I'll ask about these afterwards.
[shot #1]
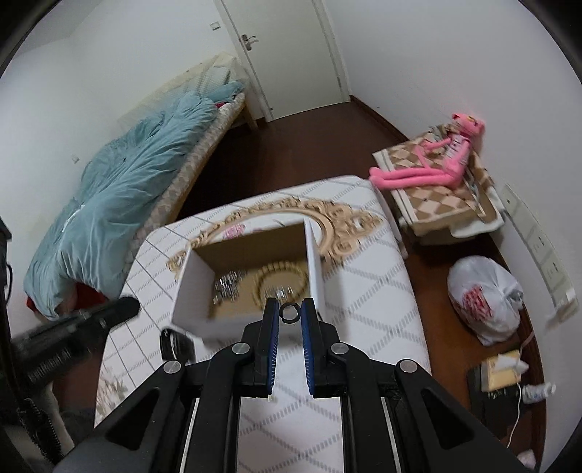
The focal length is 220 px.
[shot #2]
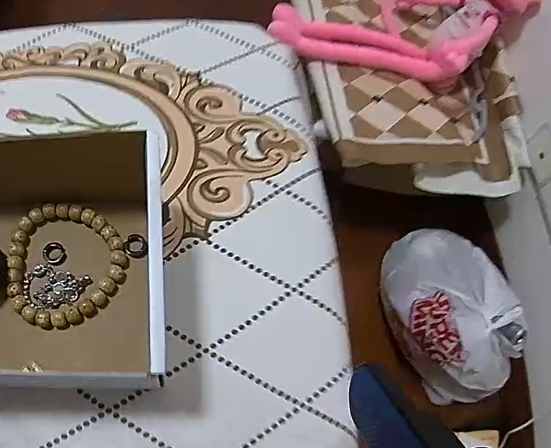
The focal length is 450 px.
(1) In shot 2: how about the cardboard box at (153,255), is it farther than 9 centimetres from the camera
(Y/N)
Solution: Y
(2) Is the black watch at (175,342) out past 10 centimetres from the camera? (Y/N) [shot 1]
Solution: Y
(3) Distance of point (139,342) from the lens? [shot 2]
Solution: roughly 23.0 centimetres
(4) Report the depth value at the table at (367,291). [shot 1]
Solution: roughly 26.2 centimetres
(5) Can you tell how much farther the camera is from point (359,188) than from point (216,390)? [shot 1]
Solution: roughly 33.3 centimetres
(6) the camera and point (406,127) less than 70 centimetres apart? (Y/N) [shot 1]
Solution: N
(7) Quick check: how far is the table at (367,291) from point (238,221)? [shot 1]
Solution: roughly 27.9 centimetres
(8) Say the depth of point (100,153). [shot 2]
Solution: roughly 21.9 centimetres
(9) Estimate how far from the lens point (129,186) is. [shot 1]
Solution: roughly 53.0 centimetres
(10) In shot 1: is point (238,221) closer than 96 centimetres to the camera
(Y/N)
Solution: Y
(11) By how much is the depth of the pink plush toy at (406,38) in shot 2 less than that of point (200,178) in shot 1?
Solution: 94.2 centimetres
